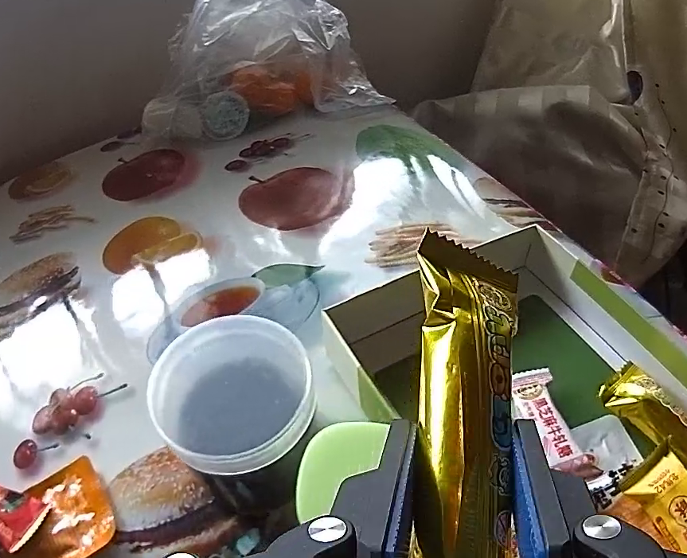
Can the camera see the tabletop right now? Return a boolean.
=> true
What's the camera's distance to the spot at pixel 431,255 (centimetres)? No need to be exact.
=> roughly 14 cm
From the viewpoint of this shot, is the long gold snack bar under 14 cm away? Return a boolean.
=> true
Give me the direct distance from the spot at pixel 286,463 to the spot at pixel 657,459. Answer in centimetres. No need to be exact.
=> roughly 17 cm
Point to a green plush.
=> not in the image
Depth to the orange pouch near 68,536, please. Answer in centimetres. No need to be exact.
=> roughly 19 cm
